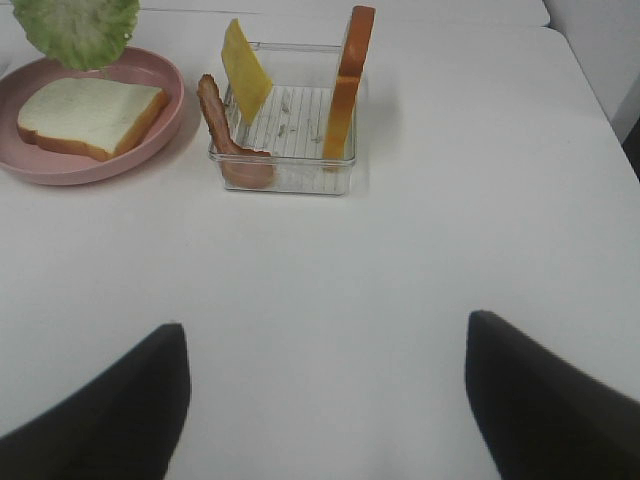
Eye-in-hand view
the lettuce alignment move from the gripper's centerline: left: 20.3 centimetres, then up: 6.8 centimetres
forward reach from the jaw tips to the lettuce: 38.7 centimetres
